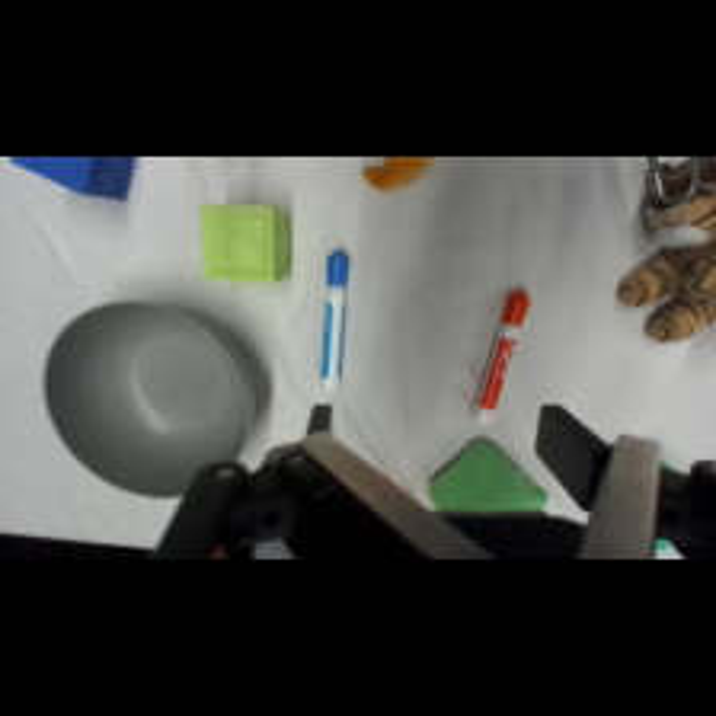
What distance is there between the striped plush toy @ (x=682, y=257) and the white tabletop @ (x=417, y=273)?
200 millimeters
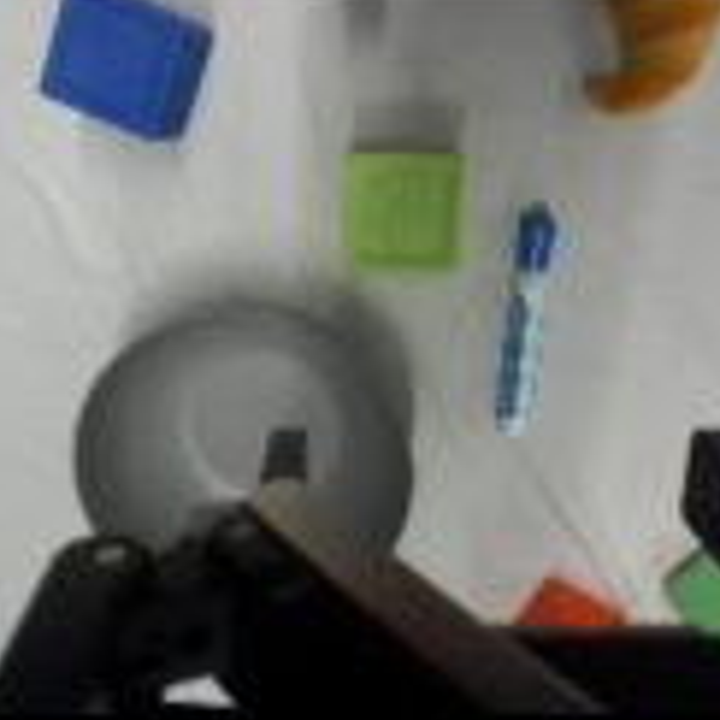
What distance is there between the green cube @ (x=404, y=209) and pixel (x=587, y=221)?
109 millimeters
